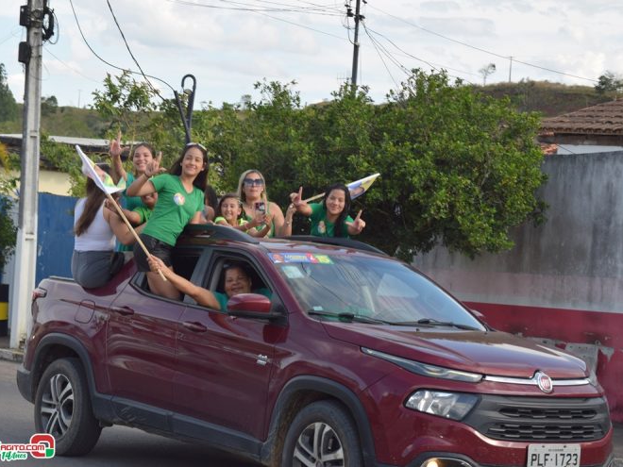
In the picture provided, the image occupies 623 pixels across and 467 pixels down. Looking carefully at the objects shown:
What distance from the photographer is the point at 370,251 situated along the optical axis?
25.7ft

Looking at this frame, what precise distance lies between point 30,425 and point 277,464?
145 inches

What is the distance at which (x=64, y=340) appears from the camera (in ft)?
26.7

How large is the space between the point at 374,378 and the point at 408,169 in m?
5.75

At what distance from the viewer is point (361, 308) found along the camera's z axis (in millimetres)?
6827

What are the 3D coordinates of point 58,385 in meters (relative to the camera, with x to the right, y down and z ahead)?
(-1.92, 1.15, 8.21)

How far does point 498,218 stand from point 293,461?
6.32 meters

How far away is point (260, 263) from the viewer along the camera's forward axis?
7025 mm

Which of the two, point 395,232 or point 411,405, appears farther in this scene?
point 395,232

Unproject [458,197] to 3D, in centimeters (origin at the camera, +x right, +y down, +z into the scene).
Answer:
(156, -38, 1146)

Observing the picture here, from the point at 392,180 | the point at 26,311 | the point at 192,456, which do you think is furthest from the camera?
the point at 26,311

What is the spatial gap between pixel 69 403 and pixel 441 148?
5206mm

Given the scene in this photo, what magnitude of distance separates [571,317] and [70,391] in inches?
243

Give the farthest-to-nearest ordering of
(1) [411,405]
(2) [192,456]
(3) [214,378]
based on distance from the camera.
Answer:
1. (2) [192,456]
2. (3) [214,378]
3. (1) [411,405]

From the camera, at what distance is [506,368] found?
19.7ft

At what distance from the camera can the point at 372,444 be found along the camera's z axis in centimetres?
585

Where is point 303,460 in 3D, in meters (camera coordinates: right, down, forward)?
(-0.05, 1.31, 6.23)

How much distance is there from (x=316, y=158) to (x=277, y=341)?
5932 mm

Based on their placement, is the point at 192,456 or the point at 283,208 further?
the point at 283,208

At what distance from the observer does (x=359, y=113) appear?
12.3 m

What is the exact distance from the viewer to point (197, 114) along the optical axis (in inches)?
804

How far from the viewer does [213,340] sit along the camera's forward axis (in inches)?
273

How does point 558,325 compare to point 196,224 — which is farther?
point 558,325
